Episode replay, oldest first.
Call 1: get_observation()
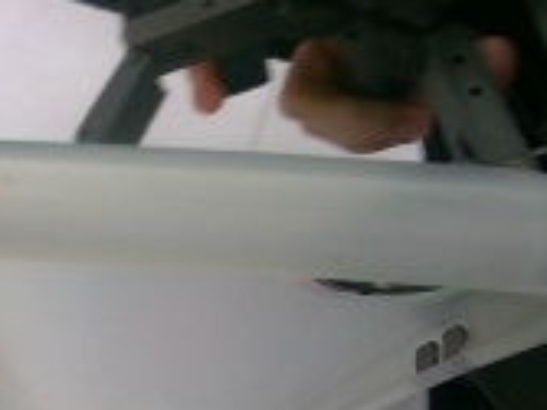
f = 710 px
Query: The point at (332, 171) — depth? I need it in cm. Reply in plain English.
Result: It's 6.7 centimetres away.
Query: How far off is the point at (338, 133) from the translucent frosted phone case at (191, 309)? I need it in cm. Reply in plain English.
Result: Somewhere around 14.8 centimetres.
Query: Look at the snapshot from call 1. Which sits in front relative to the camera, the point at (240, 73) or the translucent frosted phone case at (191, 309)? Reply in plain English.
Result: The translucent frosted phone case at (191, 309) is closer to the camera.
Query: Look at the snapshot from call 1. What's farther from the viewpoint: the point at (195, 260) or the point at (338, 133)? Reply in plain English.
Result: My answer is the point at (338, 133).
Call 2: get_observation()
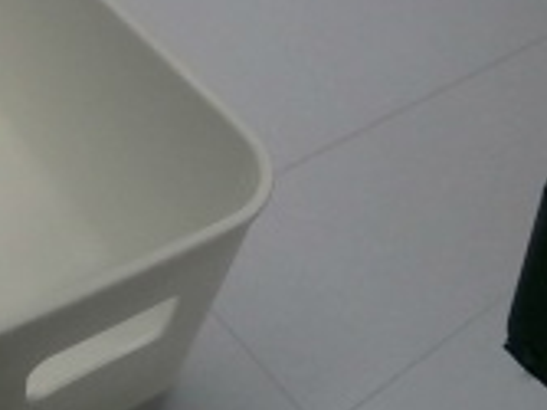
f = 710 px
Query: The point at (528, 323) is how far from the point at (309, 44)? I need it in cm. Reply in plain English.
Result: Estimated: 29.2 centimetres.
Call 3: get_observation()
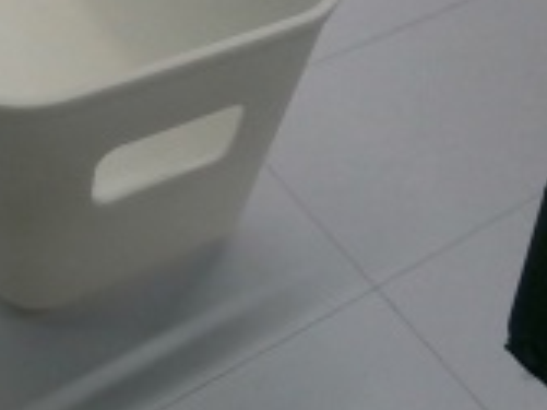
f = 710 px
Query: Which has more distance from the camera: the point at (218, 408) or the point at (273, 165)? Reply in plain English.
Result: The point at (273, 165) is farther.
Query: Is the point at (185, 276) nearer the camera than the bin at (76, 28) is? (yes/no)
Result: yes
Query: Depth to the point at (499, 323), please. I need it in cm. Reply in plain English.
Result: Depth: 24.2 centimetres.
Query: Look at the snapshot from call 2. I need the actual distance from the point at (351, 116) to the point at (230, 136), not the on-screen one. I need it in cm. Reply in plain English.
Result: Around 17.5 centimetres.
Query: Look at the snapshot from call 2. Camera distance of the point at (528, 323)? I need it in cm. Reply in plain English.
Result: It's about 9.5 centimetres away.
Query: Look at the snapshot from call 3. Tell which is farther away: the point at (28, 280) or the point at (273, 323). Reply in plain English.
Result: I think the point at (273, 323).
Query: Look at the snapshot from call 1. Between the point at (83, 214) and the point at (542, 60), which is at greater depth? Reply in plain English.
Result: The point at (542, 60), it's more distant.
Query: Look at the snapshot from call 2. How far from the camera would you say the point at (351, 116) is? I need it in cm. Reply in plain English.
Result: I'd say 34.1 centimetres.
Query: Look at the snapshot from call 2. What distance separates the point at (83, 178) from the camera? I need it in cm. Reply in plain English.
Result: Approximately 24.6 centimetres.
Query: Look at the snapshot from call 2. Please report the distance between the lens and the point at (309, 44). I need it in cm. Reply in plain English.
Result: Its depth is about 37.1 centimetres.
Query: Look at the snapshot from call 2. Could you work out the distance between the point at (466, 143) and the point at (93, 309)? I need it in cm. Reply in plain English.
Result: Around 24.7 centimetres.
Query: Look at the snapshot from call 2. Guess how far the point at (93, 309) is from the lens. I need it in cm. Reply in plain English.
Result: The depth is 13.7 centimetres.
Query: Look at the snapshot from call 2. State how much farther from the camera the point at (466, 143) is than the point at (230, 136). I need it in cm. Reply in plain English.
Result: Looks like 17.5 centimetres.
